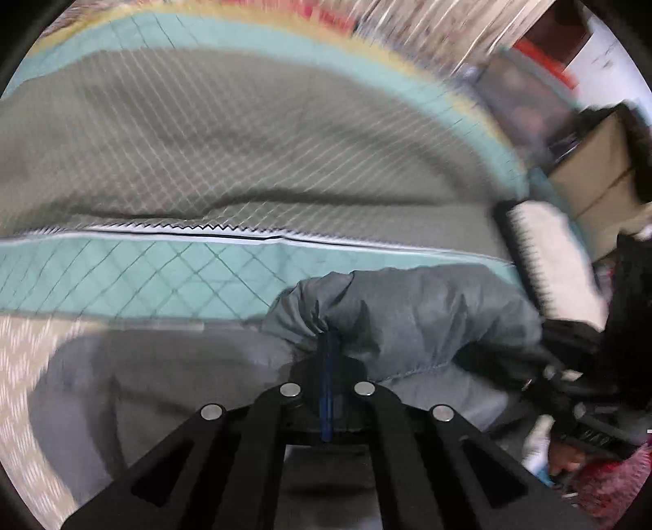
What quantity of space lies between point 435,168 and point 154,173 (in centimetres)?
38.2

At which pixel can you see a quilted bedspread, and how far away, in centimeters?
(204, 163), 21.3 centimeters

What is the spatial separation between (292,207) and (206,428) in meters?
0.246

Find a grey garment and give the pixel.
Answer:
(412, 314)

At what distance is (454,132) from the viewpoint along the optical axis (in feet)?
1.101

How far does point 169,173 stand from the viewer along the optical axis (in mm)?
198

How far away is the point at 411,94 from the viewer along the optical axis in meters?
0.290

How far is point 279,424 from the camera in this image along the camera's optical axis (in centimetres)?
6.3

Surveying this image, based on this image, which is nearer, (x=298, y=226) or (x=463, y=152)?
(x=298, y=226)

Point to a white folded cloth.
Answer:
(546, 253)

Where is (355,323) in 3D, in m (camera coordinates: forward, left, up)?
(0.119, -0.014, -0.022)

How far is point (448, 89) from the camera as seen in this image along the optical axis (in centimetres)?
33.7

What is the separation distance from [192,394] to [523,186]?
0.849m

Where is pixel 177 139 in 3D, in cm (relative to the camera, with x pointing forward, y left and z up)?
(19.4, 15.0, 13.9)

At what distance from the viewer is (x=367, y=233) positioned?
305 mm

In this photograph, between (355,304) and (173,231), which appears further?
(173,231)

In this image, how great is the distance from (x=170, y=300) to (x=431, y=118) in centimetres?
41.5

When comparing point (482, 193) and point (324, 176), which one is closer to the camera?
point (324, 176)

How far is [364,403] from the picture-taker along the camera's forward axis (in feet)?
0.238

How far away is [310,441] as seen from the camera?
6.6cm
